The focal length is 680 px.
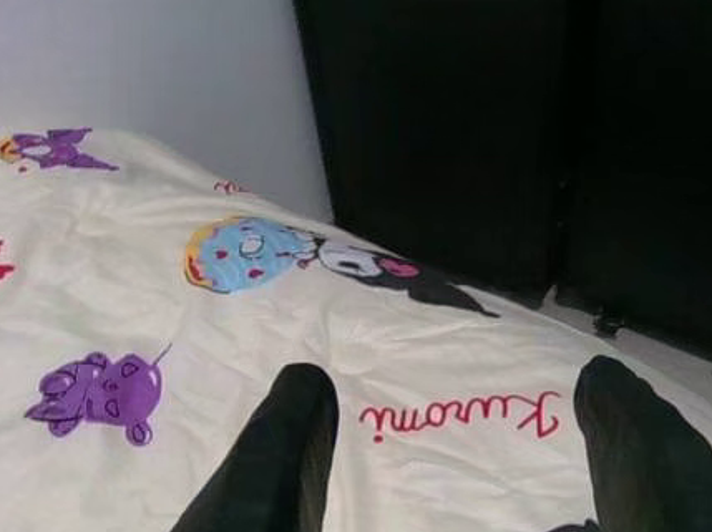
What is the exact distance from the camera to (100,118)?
35.35 inches

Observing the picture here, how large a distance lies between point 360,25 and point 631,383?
3.293ft

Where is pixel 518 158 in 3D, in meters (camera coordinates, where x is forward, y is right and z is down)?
(1.000, 0.242, -0.159)

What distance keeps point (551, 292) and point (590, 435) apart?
114.9 cm

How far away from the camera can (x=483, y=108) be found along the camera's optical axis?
98.5cm

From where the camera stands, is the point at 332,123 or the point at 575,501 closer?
the point at 575,501

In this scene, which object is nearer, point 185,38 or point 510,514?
point 510,514

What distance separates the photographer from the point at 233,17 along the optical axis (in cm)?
101.2

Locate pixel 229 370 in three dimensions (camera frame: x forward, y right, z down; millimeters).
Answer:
(518, -95, 80)

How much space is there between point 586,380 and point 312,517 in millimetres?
50

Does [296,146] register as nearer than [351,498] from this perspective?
No

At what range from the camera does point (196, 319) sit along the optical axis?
563mm

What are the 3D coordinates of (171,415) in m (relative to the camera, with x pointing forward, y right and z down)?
(0.492, -0.133, 0.109)

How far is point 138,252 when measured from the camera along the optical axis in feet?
2.111

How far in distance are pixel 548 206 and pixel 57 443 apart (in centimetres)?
77.1

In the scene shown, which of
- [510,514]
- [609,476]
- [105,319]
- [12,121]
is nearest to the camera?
[609,476]

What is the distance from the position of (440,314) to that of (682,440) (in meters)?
0.484

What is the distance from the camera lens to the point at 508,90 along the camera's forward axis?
946 mm

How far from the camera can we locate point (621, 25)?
838mm

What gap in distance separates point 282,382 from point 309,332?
441mm

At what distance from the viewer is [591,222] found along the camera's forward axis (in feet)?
3.351

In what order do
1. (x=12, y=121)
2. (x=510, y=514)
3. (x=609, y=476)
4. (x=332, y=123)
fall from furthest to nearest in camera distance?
(x=332, y=123)
(x=12, y=121)
(x=510, y=514)
(x=609, y=476)

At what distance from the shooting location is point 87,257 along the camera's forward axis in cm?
64.3
